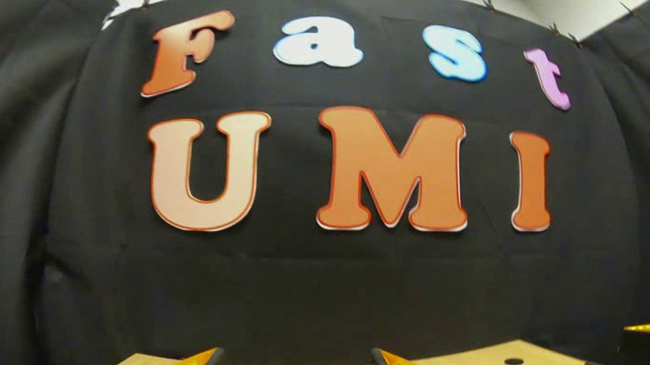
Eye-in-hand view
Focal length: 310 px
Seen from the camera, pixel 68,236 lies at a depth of 53 cm.
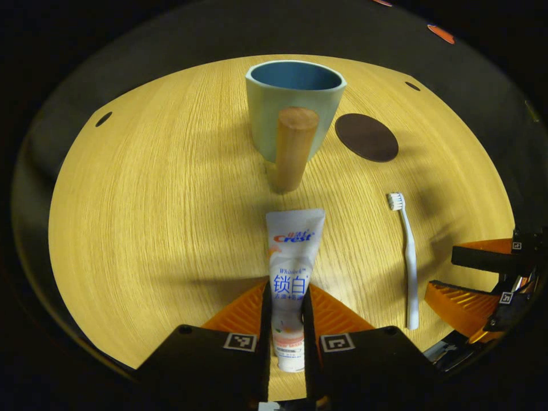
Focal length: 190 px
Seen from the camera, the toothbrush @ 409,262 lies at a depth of 14 cm.
